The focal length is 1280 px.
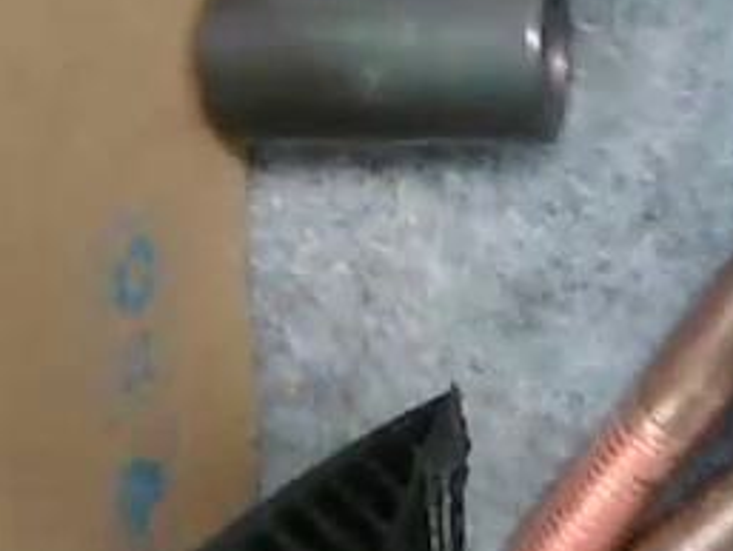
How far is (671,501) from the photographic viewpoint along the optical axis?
13.9cm

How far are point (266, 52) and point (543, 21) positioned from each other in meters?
0.027

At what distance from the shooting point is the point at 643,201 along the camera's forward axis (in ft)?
0.435

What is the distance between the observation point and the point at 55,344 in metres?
0.110

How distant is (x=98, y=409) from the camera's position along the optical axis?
0.119 m

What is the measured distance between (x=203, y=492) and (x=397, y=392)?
0.078ft

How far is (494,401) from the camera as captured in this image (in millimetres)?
146

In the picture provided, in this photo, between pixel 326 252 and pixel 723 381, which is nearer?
pixel 723 381

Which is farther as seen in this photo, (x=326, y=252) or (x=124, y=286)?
(x=326, y=252)

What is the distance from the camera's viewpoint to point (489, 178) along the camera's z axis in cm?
13.8

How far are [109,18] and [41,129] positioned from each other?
0.013 metres

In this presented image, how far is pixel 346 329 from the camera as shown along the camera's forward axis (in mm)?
149

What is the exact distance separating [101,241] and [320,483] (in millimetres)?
28

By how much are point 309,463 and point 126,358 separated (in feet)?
0.134

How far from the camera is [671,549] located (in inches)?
5.24

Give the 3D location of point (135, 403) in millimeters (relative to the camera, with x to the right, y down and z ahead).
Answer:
(-21, 12, 126)

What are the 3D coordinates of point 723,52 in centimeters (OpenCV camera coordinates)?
(3.5, -2.2, 12.5)

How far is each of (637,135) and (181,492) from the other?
2.37 inches

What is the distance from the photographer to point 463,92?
0.122 m

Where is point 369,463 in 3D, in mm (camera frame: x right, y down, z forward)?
(0, 17, 118)
